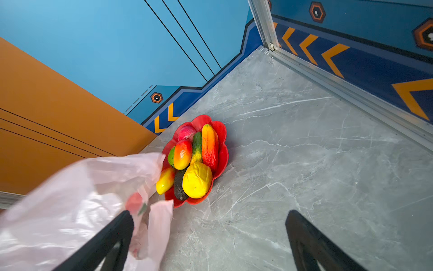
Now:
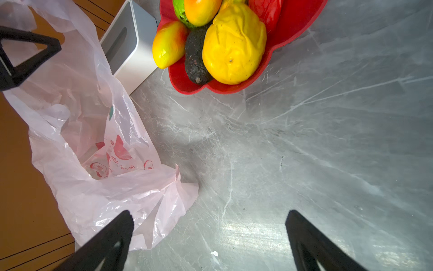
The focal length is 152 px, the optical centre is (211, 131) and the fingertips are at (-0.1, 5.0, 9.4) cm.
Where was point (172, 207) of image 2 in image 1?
out of view
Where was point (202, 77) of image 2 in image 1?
[183, 196]
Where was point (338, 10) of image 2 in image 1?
[240, 157]
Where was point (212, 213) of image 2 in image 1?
out of view
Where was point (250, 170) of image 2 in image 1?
[218, 254]
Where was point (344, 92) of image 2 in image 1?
[250, 193]
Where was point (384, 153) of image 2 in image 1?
[273, 221]
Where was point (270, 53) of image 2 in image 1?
[212, 181]
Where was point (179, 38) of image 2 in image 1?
[171, 176]
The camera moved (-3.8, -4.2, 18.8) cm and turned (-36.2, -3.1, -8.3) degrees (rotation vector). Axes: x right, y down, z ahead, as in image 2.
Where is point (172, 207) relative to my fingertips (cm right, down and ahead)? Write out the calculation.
Same point in image 1: out of view, so can't triangulate
Depth by eye ≈ 22.2 cm
Right of the camera ≈ -5.7 cm
Down from the camera ≈ 10.4 cm
Offset = (right, down, depth) - fingertips = (-5.7, 10.4, 22.2) - (-0.1, 5.0, 9.4) = (-5.6, 5.4, 12.8) cm
Would closing now pinch that exact spot? no
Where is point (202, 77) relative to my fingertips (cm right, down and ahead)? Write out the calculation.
Same point in image 1: (183, 196)
Lens distortion: small, but non-square pixels can throw off triangulation
Depth by eye ≈ 20.7 cm
Right of the camera ≈ -1.2 cm
Down from the camera ≈ -6.9 cm
Offset = (right, down, depth) - fingertips = (-1.2, -6.9, 20.7) - (-0.1, 5.0, 9.4) = (-1.1, -11.9, 11.3) cm
Would closing now pinch that exact spot? no
